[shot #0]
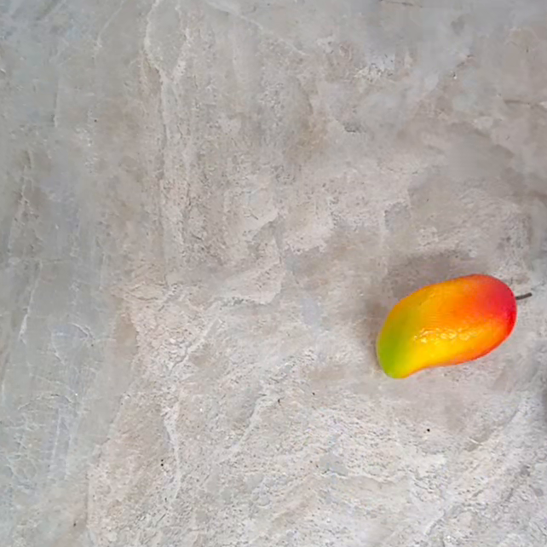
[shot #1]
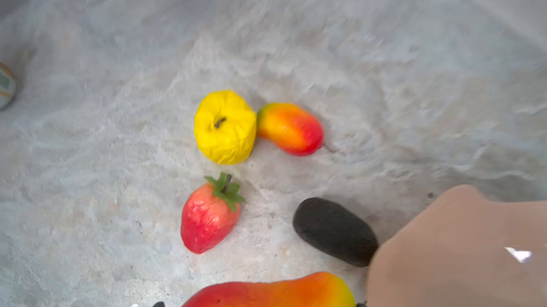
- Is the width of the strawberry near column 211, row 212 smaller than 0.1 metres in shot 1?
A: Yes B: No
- A
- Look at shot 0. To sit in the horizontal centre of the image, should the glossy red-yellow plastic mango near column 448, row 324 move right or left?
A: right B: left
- B
